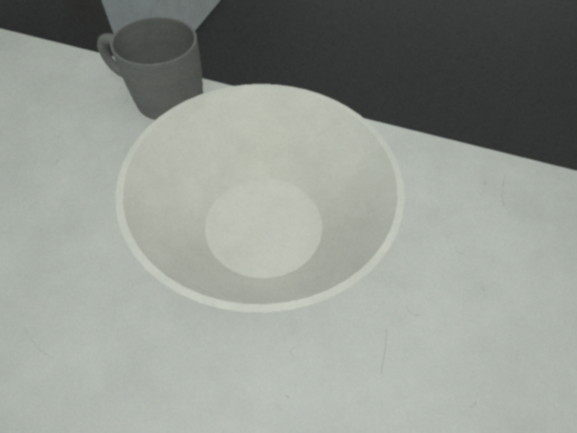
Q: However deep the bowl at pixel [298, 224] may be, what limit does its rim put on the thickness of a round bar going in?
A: approximately 0.192 m
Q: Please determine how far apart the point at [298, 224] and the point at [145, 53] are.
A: approximately 0.252 m
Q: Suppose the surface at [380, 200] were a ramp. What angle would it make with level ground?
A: approximately 55°
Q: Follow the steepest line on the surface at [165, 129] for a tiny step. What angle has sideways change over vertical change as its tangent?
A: approximately 34°
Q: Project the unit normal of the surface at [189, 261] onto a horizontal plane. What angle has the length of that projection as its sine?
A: approximately 55°
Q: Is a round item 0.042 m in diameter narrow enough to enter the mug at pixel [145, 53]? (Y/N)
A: Y
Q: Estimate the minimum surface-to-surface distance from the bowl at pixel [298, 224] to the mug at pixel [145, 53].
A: approximately 0.056 m
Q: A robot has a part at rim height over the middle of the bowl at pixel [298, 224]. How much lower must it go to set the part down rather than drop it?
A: approximately 0.066 m
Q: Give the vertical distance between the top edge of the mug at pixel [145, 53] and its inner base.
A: approximately 0.060 m
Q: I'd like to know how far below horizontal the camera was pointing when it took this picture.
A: approximately 56°
